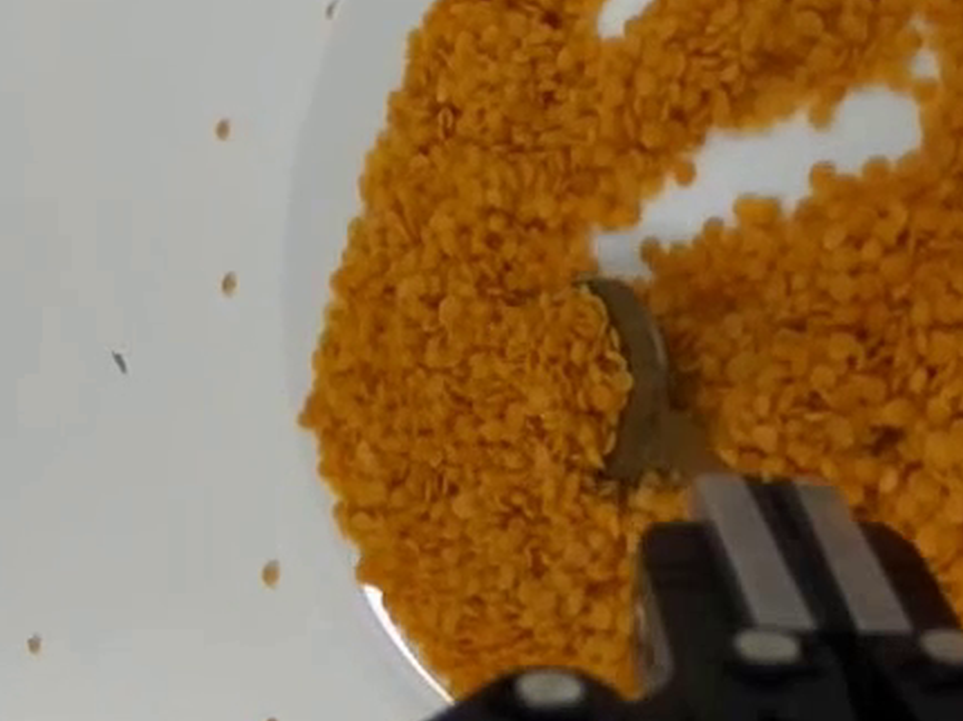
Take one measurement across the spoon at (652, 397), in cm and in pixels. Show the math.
True size ≈ 3.0 cm
Edge pixels: (641, 302), (662, 473)
Apparent size = √((662 − 641)² + (473 − 302)²) = 172 px
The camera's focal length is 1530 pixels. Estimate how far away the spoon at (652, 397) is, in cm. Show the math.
Depth = focal length × true size ÷ apparent size = 1530 × 3.0 ÷ 172 = 26.7 cm
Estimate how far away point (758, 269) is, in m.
0.246
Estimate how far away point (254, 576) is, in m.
0.344
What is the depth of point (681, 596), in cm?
14.2
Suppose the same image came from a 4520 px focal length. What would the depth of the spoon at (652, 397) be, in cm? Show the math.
Depth = focal length × true size ÷ apparent size = 4520 × 3.0 ÷ 172 = 78.8 cm
